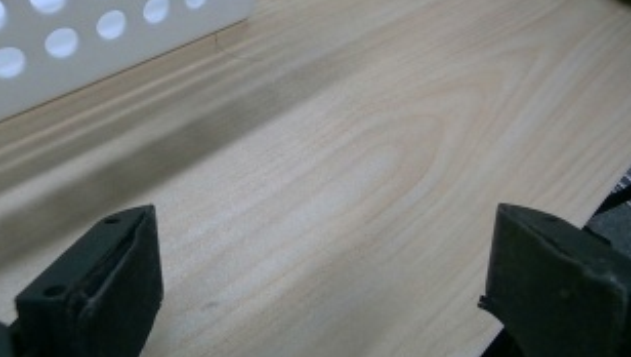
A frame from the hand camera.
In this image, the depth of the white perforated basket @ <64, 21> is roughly 12 cm.
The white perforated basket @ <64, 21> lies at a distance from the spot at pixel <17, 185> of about 5 cm.
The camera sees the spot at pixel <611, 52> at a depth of 23 cm.
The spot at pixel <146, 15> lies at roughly 13 cm from the camera.
